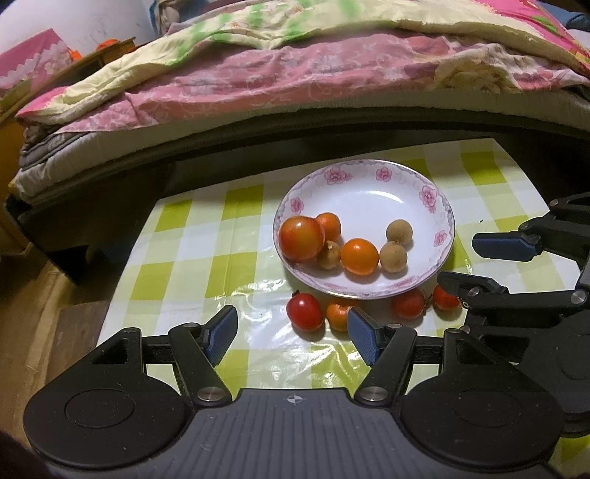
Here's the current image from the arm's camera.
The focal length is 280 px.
Give me the width of the red tomato at (x=304, y=310), please. Reply in plain English.
In reality, the red tomato at (x=304, y=310) is 35 mm wide.
Does the small orange fruit at (x=359, y=255) measure less than 20 mm from side to side? Answer yes or no.
no
In the real world, how wide is the larger orange-red fruit at (x=302, y=237)? Reply in plain English.
Width-wise, the larger orange-red fruit at (x=302, y=237) comes in at 42 mm.
Could you check which is nearer to the camera, the white floral plate at (x=369, y=193) or the small orange fruit at (x=359, y=255)? Reply in plain English.
Of the white floral plate at (x=369, y=193) and the small orange fruit at (x=359, y=255), nearest the camera position is the small orange fruit.
What's the camera depth reading for the larger orange-red fruit at (x=302, y=237)? Reply in plain English.
The distance from the camera to the larger orange-red fruit at (x=302, y=237) is 238 mm.
